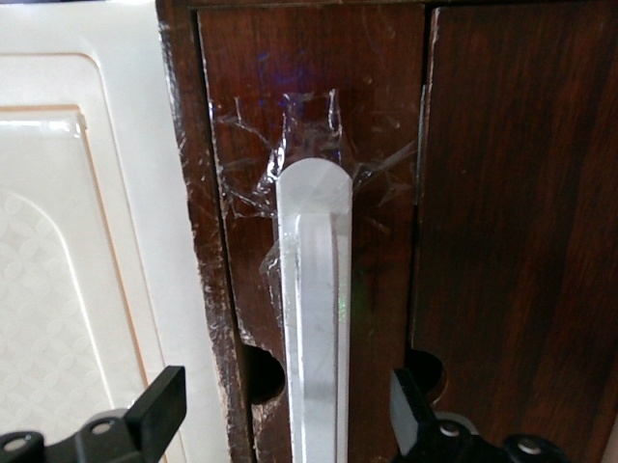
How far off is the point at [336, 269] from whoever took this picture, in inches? around 5 in
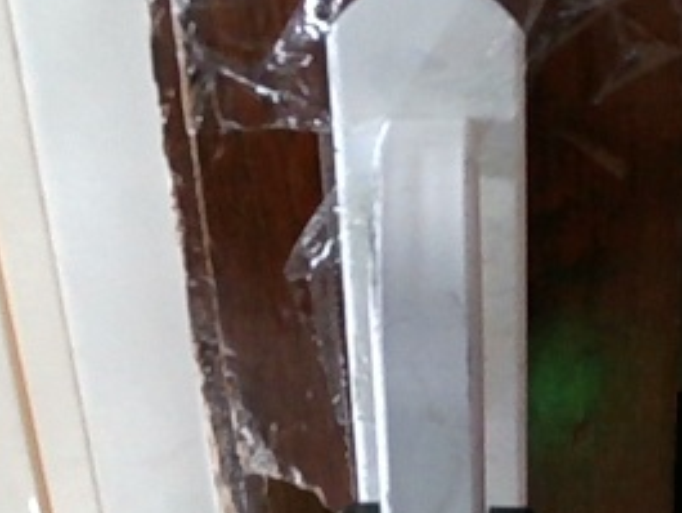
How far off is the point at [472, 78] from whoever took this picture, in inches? around 6 in
